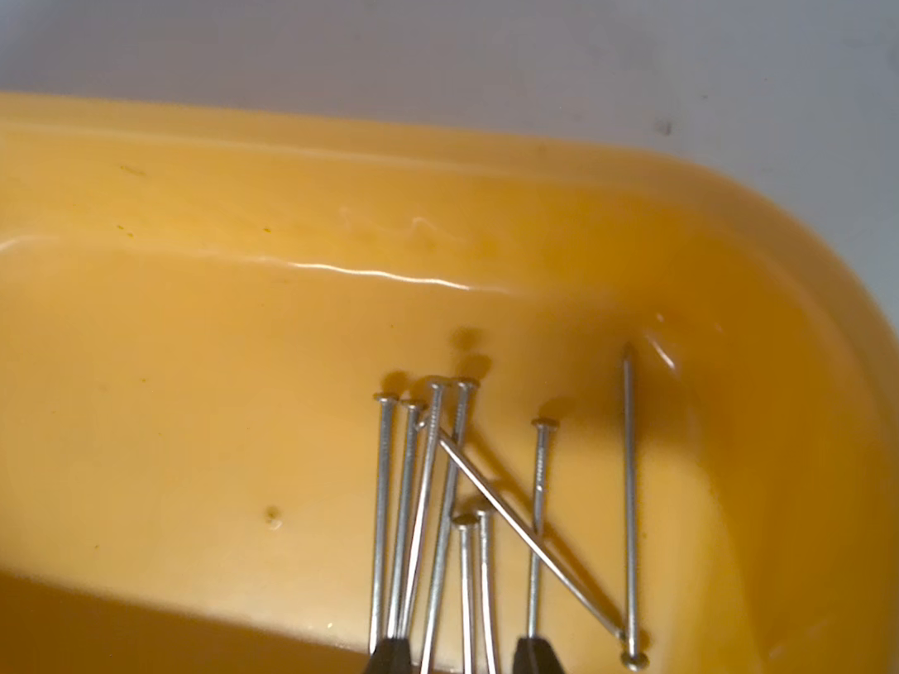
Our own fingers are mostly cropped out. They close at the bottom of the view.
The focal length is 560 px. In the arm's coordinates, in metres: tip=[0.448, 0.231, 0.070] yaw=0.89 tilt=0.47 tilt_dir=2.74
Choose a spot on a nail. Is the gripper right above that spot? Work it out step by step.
Nail: pixel (387, 398)
Where the gripper would land: (487, 558)
Error right in the picture ≈ -0.026 m
Error up in the picture ≈ 0.038 m
Picture right, in the arm's axes = (cos(yaw), sin(yaw)) = (cos(0.89), sin(0.89)) = (0.629, 0.777)
Picture up, in the arm's axes = (-sin(yaw), cos(yaw)) = (-0.777, 0.629)
Move = error right * picture right + error up * picture up = -0.026 * (0.629, 0.777) + 0.038 * (-0.777, 0.629) = (-0.046, 0.004) m
New position = tip + move = (0.448, 0.231) + (-0.046, 0.004) = (0.402, 0.235) m
Distance to move = sqrt((-0.046)^2 + 0.004^2) = 0.046 m
Lined up (within 0.02 m)? 0.046 >= 0.02, so no
